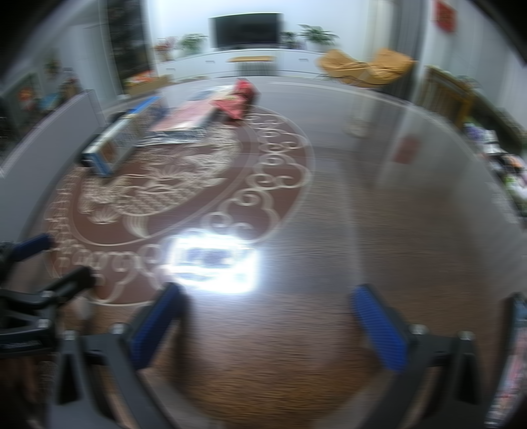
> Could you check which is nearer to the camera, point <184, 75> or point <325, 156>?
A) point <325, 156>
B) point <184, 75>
A
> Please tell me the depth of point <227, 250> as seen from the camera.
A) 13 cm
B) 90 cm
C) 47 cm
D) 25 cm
A
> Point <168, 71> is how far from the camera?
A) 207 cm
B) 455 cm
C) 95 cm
A
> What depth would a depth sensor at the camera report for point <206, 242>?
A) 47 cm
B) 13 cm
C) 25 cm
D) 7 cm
B
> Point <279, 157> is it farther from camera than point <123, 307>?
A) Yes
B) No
A
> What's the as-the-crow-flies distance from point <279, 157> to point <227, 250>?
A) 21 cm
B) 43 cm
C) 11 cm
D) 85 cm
C
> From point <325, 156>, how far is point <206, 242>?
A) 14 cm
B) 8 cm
A
